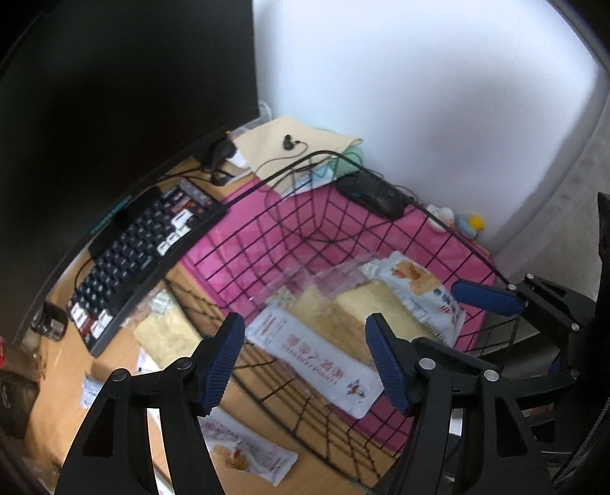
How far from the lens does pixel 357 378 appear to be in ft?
0.65

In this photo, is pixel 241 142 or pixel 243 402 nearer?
pixel 243 402

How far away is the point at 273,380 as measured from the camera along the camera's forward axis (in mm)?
235

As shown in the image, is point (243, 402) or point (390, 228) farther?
point (390, 228)

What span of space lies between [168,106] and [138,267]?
21.8cm

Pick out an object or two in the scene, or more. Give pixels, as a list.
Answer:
- wire basket [305, 213]
- bread packet [343, 324]

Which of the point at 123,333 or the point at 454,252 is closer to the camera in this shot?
the point at 123,333

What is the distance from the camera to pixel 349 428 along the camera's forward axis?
20.6 centimetres

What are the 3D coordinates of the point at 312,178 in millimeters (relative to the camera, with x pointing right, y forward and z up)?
(14, 370, 125)

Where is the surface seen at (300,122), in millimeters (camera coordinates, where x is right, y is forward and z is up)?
(-7, 402, 257)

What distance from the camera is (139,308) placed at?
0.881 ft

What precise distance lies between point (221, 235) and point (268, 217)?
0.245 ft

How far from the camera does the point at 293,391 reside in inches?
9.02

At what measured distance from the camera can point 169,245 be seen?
0.958 ft

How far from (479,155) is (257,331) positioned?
0.38 meters

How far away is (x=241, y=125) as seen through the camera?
12.78 inches

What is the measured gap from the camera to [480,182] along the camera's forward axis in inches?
10.95

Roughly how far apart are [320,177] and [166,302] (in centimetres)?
29.7
